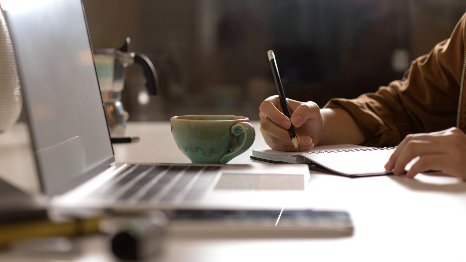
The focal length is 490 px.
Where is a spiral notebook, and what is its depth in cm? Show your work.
Position in the image: (336, 159)
Endpoints: (250, 156), (413, 162)
Apparent span = √((413 - 250)² + (162 - 156)²) = 163 px
Actual span ≈ 21.0 cm
Depth = focal length × actual span / apparent span = 490 × 21.0 / 163 = 63.1 cm
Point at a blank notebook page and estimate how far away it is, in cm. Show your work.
Position in the image: (354, 162)
Endpoints: (302, 154), (414, 162)
Apparent span = √((414 - 302)² + (162 - 154)²) = 112 px
Actual span ≈ 14.1 cm
Depth = focal length × actual span / apparent span = 490 × 14.1 / 112 = 61.7 cm
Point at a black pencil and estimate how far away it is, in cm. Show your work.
Position in the image: (282, 95)
Endpoints: (269, 50), (297, 150)
Apparent span = √((297 - 269)² + (150 - 50)²) = 104 px
Actual span ≈ 14.7 cm
Depth = focal length × actual span / apparent span = 490 × 14.7 / 104 = 69.3 cm
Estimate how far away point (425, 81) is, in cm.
90.2
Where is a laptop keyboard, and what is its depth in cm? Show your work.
Position in the image: (159, 183)
Endpoints: (93, 194), (218, 173)
Apparent span = √((218 - 93)² + (194 - 173)²) = 127 px
Actual span ≈ 12.0 cm
Depth = focal length × actual span / apparent span = 490 × 12.0 / 127 = 46.3 cm
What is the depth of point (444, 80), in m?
0.88
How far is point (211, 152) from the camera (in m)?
0.60
